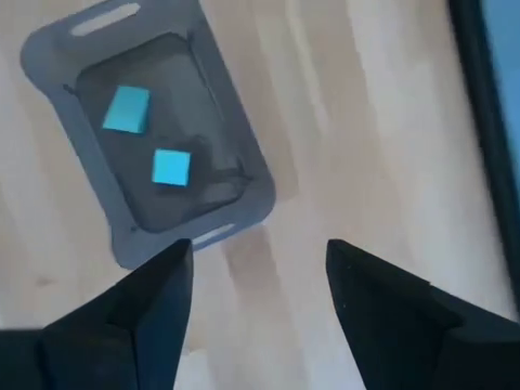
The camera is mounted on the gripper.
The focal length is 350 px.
The sideways correction needed to align the end effector with the small teal block at column 127, row 114 is 3.9 inches to the left.
For the fingertips to be even with the small teal block at column 127, row 114, the arm must advance 8.8 inches.
In gripper coordinates, the vertical delta from the gripper's pointing axis to the small teal block at column 127, row 114 is 0.4 inches up.
